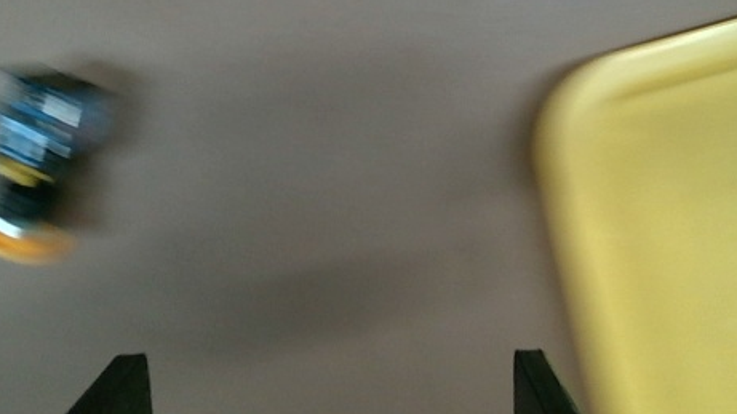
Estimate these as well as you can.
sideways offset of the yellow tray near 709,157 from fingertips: 15 cm to the right.
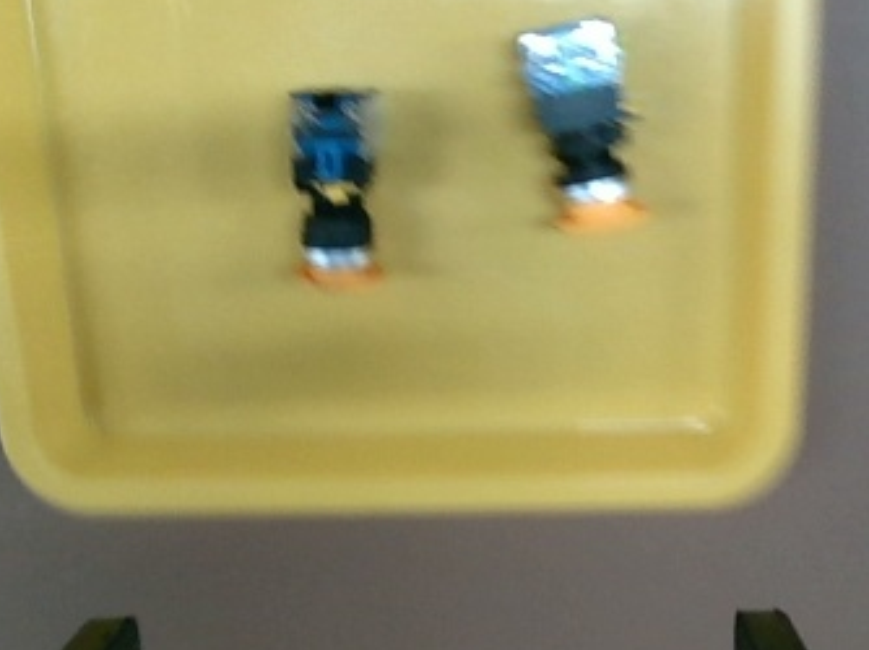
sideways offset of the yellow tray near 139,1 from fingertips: 13 cm to the left.
